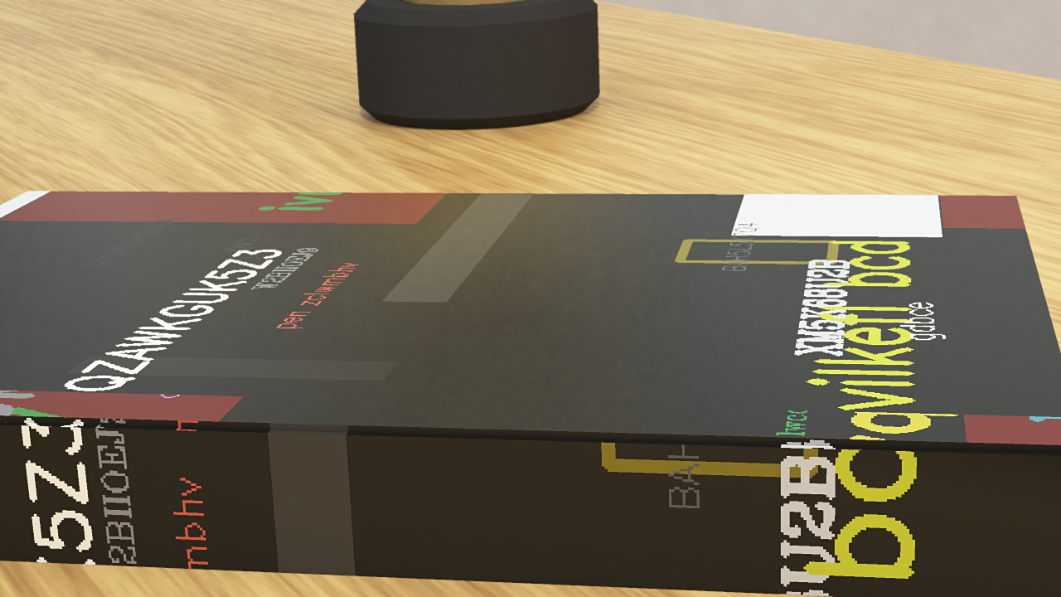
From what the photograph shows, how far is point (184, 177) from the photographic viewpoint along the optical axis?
502mm

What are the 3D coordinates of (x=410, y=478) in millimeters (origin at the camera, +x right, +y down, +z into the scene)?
(-15, 23, 244)

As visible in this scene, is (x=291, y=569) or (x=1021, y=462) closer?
(x=1021, y=462)

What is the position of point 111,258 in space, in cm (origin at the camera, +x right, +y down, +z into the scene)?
(-7.4, -0.7, 33.5)

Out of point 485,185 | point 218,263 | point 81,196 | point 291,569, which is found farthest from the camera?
point 485,185

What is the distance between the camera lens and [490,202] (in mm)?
367

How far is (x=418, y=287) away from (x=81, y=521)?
7.6cm

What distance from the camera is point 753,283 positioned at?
11.94 inches

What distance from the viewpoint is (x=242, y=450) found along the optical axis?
0.248 meters

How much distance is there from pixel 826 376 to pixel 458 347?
5.4cm

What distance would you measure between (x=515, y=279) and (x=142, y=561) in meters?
0.084

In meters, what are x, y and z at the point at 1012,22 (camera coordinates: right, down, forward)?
(0.768, -0.439, 3.011)

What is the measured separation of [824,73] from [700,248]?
0.315 meters

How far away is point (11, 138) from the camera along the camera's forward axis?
56.6 centimetres

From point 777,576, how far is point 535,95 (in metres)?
0.327

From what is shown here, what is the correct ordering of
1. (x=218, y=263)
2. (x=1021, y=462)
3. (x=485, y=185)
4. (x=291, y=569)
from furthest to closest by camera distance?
1. (x=485, y=185)
2. (x=218, y=263)
3. (x=291, y=569)
4. (x=1021, y=462)

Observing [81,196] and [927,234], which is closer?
[927,234]

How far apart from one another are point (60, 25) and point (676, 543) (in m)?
0.644

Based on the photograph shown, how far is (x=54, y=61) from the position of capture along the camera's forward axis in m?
0.718

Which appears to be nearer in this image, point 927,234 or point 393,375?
point 393,375

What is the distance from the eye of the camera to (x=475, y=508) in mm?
244

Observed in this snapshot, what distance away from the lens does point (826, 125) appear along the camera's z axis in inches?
21.23

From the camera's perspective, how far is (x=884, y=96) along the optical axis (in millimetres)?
581
